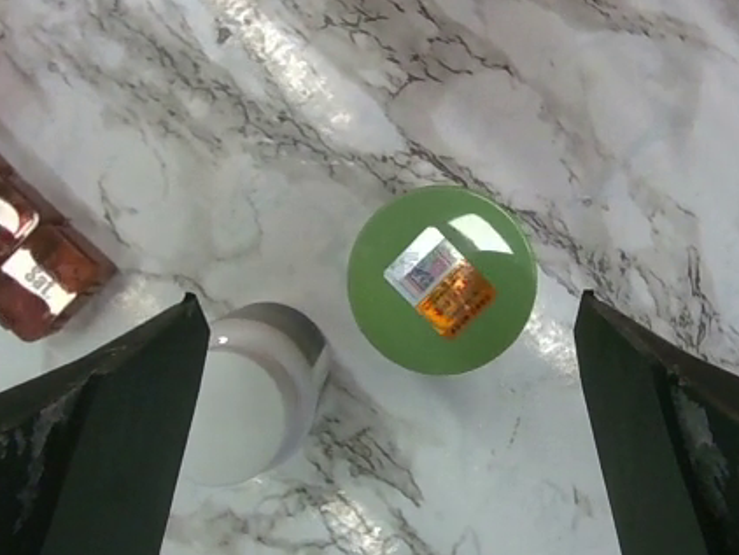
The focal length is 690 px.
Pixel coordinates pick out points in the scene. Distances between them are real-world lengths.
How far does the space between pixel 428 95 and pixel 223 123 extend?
85 mm

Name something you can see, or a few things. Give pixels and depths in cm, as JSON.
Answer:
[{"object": "green bottle", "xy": [442, 282], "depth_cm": 17.7}, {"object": "white-capped bottle", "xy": [258, 391], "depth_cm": 19.9}]

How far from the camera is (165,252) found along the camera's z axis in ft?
0.936

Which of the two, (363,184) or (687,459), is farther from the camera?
(363,184)

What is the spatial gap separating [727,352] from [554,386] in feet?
0.248

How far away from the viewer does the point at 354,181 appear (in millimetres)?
282

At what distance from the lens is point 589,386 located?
140mm

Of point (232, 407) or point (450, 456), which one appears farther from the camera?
point (450, 456)

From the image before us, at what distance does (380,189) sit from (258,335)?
0.306 feet

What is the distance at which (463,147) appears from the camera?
280mm

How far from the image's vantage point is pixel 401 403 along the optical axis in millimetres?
287

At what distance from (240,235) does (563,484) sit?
168 millimetres

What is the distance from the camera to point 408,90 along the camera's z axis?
27.9 centimetres

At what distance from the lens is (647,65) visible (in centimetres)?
27.6

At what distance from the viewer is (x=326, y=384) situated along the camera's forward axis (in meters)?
0.287

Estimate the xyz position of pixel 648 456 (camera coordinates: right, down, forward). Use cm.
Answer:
(4.3, 2.7, 10.4)

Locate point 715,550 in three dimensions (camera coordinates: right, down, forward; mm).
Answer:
(41, 33, 81)

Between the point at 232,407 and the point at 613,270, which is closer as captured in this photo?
the point at 232,407
